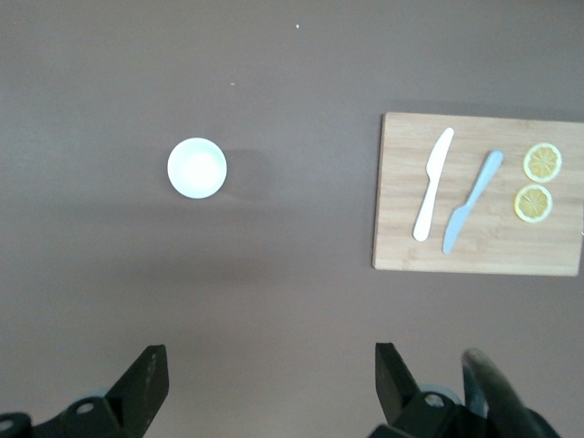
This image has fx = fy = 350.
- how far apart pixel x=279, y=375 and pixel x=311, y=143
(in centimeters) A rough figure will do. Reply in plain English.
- The direct distance between pixel x=279, y=375 and pixel x=311, y=143 works out to 38 cm.
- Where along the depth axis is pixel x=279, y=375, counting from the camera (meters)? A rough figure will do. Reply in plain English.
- Pixel x=279, y=375 lies at roughly 0.58 m from the camera.
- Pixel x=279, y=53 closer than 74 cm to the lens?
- Yes.
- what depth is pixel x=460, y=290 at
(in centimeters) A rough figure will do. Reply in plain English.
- The z-distance from the camera to pixel x=460, y=290 is 57 cm.
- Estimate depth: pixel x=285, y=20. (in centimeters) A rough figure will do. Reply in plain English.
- The distance between the lens and pixel x=285, y=20 is 51 cm.
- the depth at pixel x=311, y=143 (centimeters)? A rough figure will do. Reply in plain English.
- Relative to the camera, pixel x=311, y=143 sits at a depth of 54 cm.
